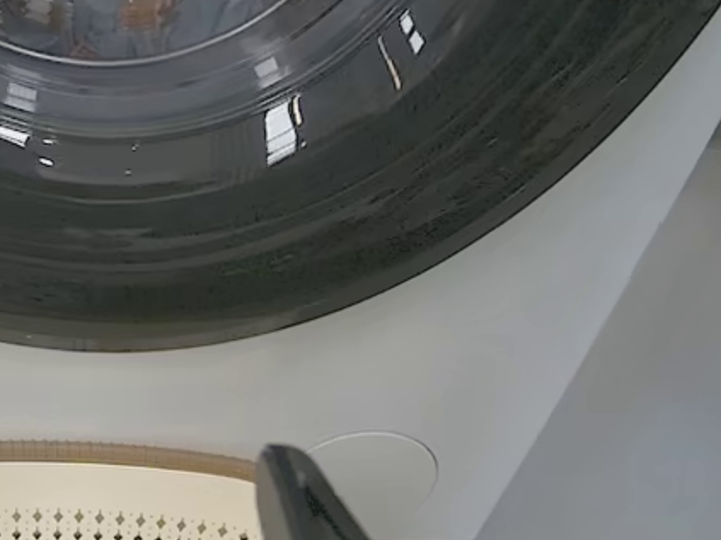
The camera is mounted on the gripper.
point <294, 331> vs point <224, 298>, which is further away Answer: point <294, 331>
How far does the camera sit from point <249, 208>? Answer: 35.7 centimetres
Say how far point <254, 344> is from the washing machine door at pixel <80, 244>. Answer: 13.1 centimetres
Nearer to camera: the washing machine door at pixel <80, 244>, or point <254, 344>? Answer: the washing machine door at pixel <80, 244>
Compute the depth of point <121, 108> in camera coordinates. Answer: 35.7 centimetres
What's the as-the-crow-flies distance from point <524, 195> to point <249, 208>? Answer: 11.2 centimetres
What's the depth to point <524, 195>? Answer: 37.9 centimetres
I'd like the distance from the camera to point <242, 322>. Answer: 37.9 centimetres
